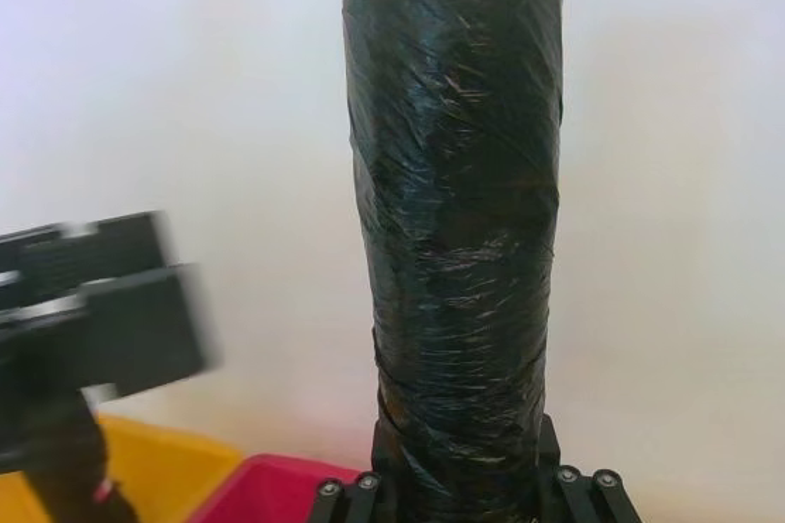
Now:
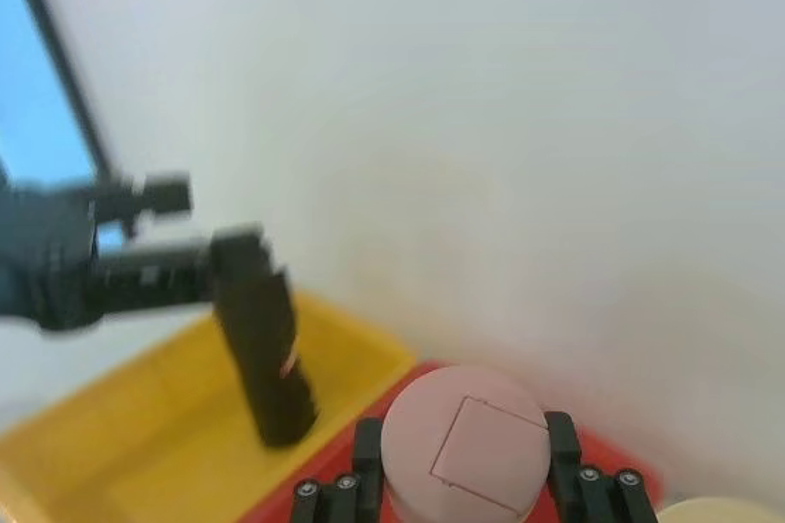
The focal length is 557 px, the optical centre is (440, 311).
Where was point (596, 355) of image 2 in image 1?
hidden
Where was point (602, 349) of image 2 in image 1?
hidden
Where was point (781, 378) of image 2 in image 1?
hidden
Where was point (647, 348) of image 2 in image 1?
hidden
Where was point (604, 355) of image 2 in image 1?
hidden
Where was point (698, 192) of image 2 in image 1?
hidden
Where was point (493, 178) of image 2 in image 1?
[285, 322]
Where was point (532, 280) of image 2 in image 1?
[335, 402]
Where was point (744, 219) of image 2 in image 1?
hidden
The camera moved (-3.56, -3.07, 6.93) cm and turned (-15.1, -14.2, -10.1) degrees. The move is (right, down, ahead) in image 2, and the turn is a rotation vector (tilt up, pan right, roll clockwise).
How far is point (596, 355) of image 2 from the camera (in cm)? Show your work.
Same point in image 1: hidden, so can't triangulate
Depth by eye ≈ 37.3 cm
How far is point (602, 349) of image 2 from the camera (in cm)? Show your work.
Same point in image 1: hidden, so can't triangulate
Depth by eye ≈ 36.8 cm
